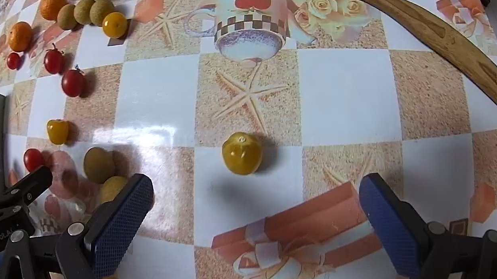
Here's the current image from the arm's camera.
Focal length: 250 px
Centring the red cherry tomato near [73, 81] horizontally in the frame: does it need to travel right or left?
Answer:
Right
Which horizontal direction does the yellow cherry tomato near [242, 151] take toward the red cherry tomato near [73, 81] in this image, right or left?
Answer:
Left
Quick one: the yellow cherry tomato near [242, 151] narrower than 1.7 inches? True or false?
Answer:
True
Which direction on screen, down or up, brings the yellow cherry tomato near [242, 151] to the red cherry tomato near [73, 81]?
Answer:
Up
